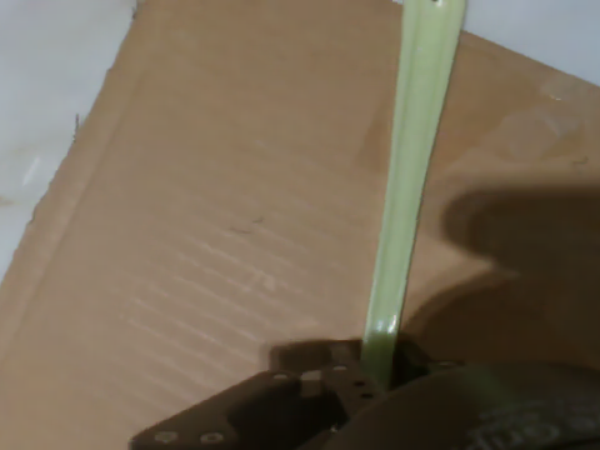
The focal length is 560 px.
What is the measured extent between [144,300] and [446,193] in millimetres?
125

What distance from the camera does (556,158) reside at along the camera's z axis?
0.22 meters

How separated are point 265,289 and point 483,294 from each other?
8.2 cm

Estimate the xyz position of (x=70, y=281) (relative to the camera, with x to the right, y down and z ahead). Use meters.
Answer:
(-0.093, 0.023, 0.226)

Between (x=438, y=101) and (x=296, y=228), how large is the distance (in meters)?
0.07

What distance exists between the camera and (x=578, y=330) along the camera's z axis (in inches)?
8.41

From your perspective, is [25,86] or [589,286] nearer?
[589,286]

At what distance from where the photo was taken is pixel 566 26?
22.5 centimetres

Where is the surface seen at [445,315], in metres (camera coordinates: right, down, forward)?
(0.055, 0.034, 0.216)

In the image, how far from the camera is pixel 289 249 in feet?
0.72

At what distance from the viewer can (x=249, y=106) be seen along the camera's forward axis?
0.741 feet

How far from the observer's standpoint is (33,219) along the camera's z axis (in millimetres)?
230

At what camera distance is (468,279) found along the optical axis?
0.22 metres

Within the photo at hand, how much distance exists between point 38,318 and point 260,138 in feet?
0.38

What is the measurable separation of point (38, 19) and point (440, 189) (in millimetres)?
182

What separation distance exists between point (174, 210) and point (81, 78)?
70mm

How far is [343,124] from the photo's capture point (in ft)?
0.73

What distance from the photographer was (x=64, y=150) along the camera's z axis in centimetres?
23.2

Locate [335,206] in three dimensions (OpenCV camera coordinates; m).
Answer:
(0.014, -0.007, 0.221)
